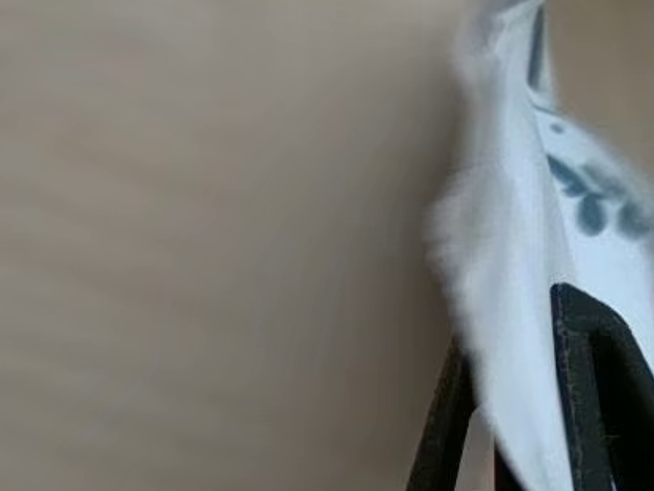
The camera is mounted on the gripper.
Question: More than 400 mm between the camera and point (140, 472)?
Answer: no

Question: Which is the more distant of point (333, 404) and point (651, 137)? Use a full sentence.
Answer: When point (333, 404) and point (651, 137) are compared by camera distance, the farther is point (651, 137).

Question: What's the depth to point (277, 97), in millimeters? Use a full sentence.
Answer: The depth of point (277, 97) is 276 mm.

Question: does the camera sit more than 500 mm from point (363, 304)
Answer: no

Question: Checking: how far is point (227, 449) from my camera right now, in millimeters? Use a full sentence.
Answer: Point (227, 449) sits 218 mm from the camera.

